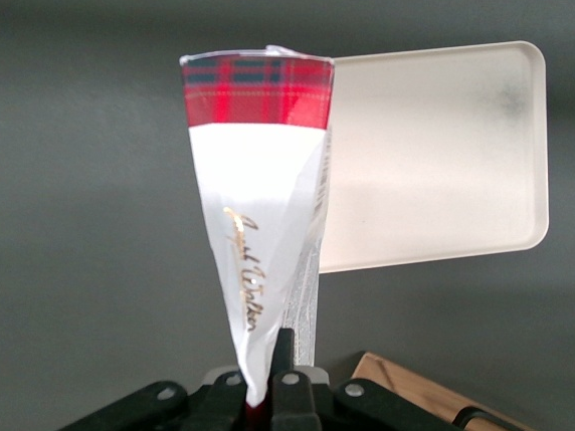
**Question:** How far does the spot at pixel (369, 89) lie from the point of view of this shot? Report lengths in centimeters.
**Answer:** The spot at pixel (369, 89) sits about 48.3 cm away.

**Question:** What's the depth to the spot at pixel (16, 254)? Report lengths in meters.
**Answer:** About 0.508 m from the camera.

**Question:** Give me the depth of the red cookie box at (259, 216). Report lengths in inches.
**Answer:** Roughly 4.4 in from the viewpoint.

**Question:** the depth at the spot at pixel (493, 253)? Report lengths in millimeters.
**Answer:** I'd say 510 mm.

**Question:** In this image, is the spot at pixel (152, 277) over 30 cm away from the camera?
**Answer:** yes

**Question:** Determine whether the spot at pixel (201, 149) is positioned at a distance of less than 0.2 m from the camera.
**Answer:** yes

